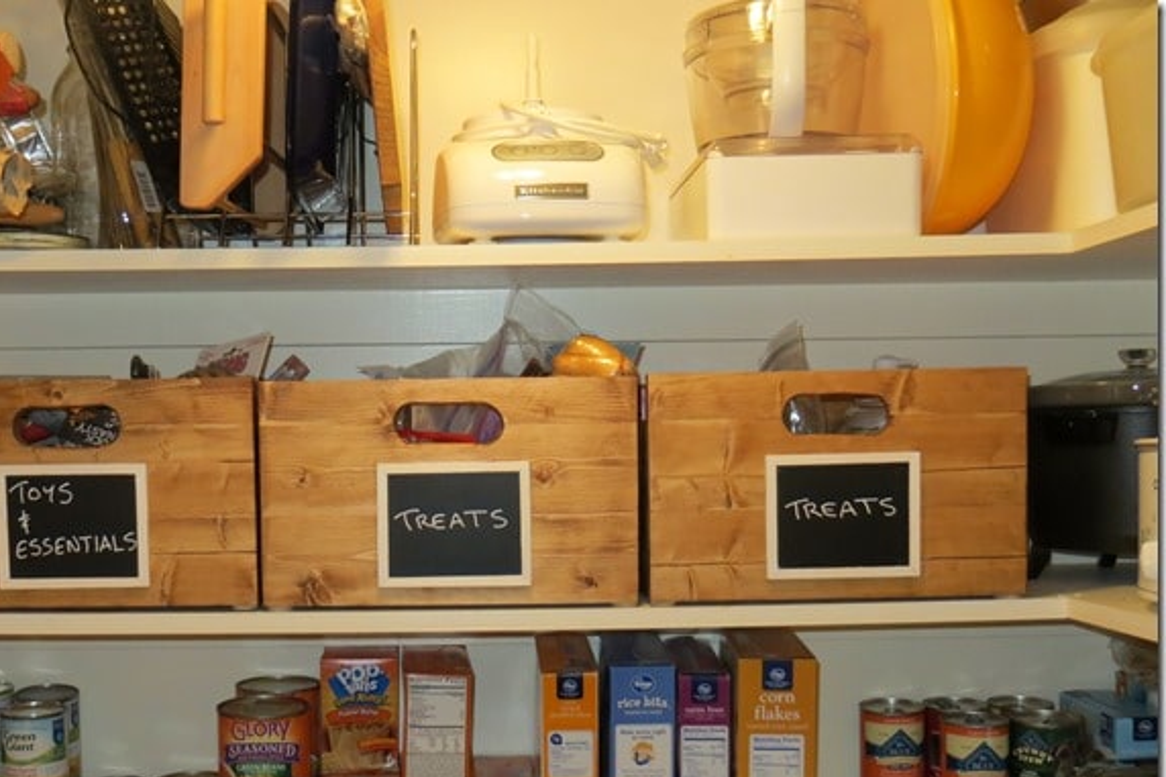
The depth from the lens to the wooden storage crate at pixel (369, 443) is 177.0 cm.
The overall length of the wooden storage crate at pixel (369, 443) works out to 34.2 cm.
